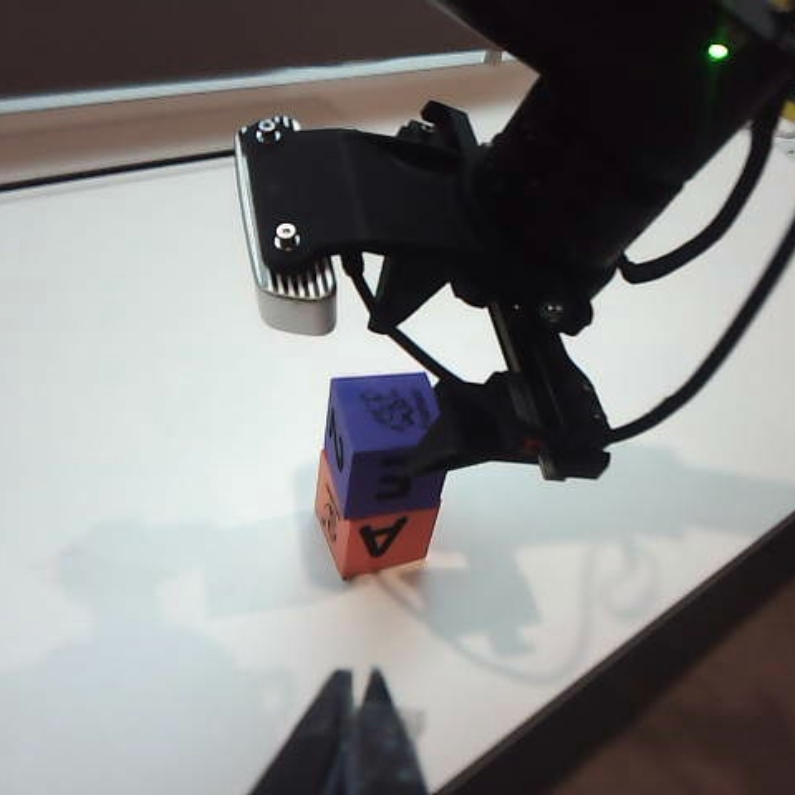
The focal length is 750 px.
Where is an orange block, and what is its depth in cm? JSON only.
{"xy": [368, 545], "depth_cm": 39.4}
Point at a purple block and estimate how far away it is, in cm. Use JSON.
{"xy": [378, 414], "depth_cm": 35.9}
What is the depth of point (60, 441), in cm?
43.7
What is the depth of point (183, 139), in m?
0.722
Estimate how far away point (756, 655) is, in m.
1.262
